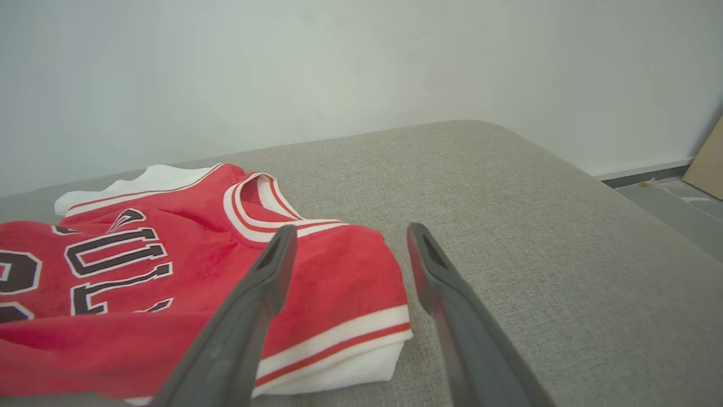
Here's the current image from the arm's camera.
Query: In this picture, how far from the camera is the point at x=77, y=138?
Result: Estimated at 48.9 centimeters.
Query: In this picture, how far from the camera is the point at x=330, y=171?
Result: Estimated at 31.2 centimeters.
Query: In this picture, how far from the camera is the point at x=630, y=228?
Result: Estimated at 22.0 centimeters.
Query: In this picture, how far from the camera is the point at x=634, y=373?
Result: Estimated at 13.5 centimeters.
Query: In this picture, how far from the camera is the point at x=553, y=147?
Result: Estimated at 66.4 centimeters.
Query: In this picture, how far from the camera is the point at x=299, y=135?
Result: Estimated at 55.6 centimeters.
